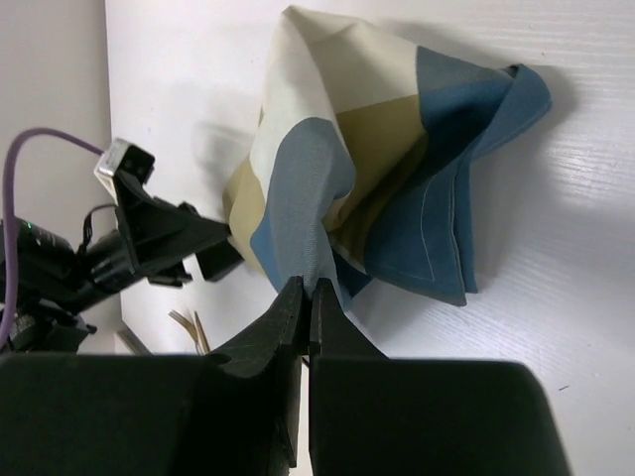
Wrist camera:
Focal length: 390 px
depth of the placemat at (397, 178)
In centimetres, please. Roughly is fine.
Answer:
It's 25cm away.
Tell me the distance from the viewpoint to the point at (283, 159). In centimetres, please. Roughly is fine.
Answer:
Roughly 18cm from the viewpoint.
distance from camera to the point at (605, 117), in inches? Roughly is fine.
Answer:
Somewhere near 8in.
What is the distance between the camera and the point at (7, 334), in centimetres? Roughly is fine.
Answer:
Somewhere near 34cm.
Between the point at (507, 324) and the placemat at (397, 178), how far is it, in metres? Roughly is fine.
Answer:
I'd say 0.12m.
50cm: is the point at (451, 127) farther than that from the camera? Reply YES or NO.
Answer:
NO
